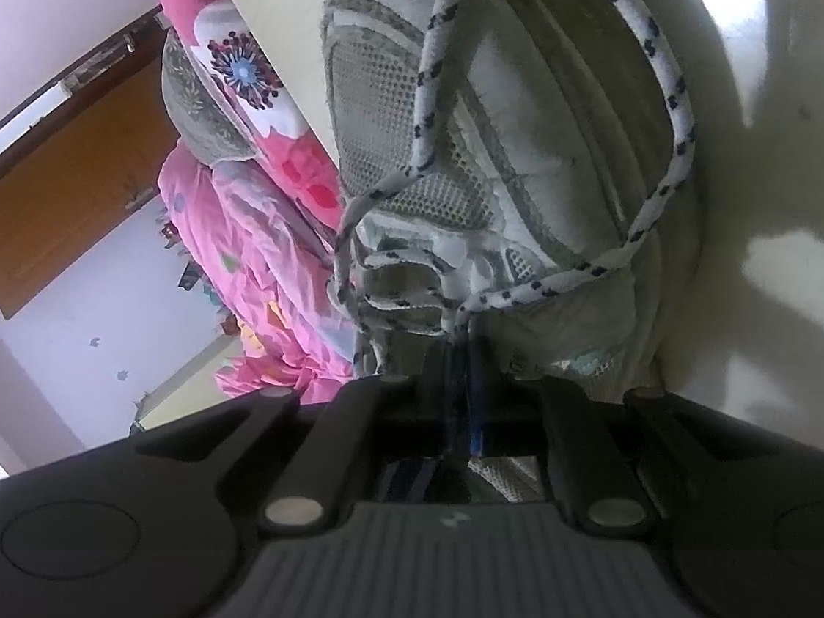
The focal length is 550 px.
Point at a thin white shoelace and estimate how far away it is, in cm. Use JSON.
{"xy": [374, 314], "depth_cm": 15.7}
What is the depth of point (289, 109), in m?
0.795
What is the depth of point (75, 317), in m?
2.703
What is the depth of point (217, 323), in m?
3.154
